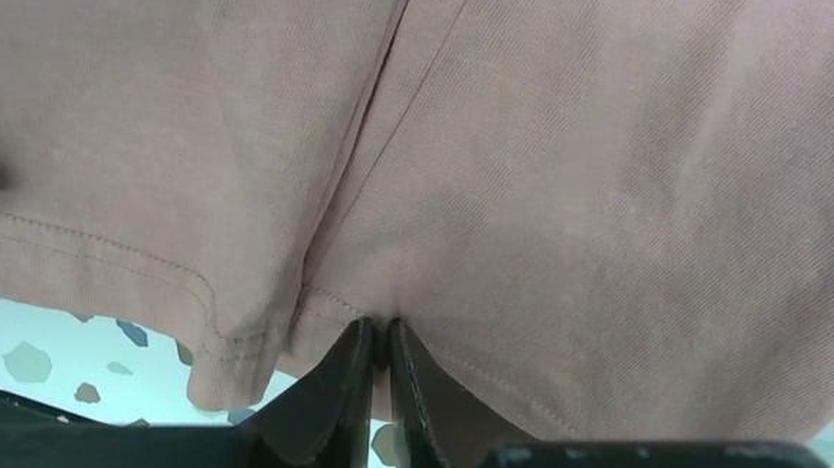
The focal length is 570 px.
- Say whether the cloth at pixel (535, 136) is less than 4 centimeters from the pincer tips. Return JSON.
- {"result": false}
